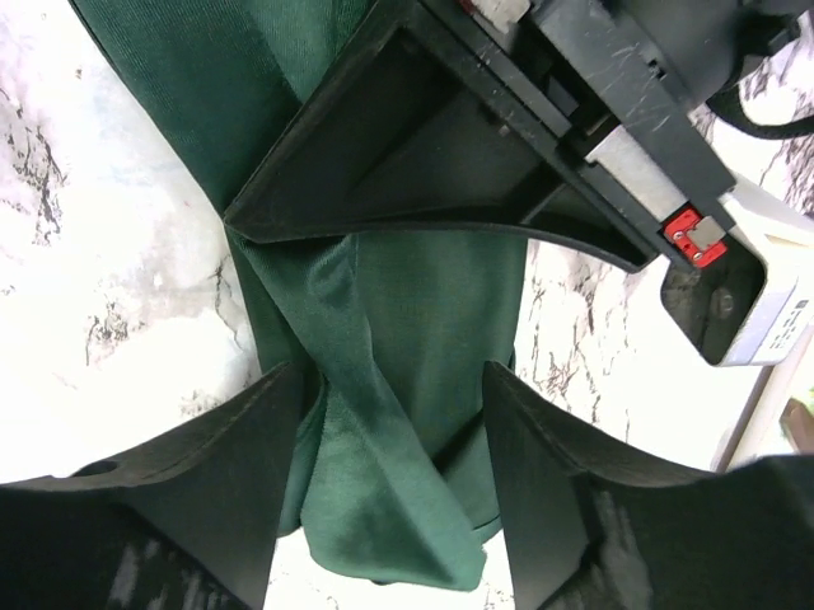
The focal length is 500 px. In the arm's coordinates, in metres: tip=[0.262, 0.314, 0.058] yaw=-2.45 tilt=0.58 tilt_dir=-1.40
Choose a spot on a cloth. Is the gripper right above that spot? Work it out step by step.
Cloth: pixel (394, 318)
Going straight down, the gripper lands at: (367, 336)
Error right in the picture ≈ 0.012 m
Error up in the picture ≈ 0.002 m
Picture right, in the arm's axes = (cos(yaw), sin(yaw)) = (cos(-2.45), sin(-2.45)) = (-0.770, -0.638)
Picture up, in the arm's axes = (-sin(yaw), cos(yaw)) = (0.638, -0.770)
Move = error right * picture right + error up * picture up = 0.012 * (-0.770, -0.638) + 0.002 * (0.638, -0.770) = (-0.008, -0.009) m
Goal = tip + move = (0.262, 0.314) + (-0.008, -0.009) = (0.254, 0.305) m
Length of the move = sqrt((-0.008)^2 + (-0.009)^2) = 0.012 m
Lined up (within 0.02 m)? 0.012 < 0.02, so yes
